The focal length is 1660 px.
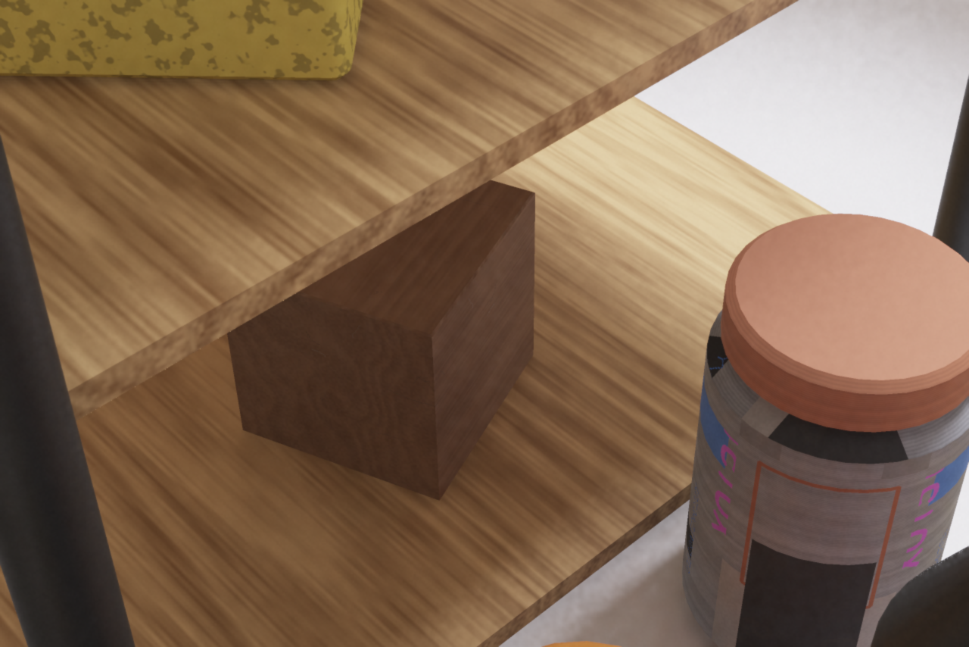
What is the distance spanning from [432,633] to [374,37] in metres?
0.15

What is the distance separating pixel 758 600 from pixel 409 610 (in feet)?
0.29

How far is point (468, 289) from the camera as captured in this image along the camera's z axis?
0.41 metres

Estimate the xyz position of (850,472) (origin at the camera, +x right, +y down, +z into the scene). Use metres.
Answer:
(0.076, 0.031, 0.343)

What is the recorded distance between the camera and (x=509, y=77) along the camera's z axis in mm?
322

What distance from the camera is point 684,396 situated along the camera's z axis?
0.46m

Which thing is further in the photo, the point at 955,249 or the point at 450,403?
the point at 955,249

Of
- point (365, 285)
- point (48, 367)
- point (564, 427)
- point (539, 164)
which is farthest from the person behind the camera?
point (539, 164)

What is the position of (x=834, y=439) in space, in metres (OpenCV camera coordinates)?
(0.072, 0.024, 0.342)

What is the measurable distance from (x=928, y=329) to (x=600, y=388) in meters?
0.14

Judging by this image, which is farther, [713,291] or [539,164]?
[539,164]

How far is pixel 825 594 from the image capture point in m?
0.37

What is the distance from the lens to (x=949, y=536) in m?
0.43

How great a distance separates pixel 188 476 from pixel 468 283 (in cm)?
9.7

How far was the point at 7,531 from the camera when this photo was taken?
26.2 cm

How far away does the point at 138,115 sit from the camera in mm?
314

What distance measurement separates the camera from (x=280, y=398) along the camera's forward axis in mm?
438
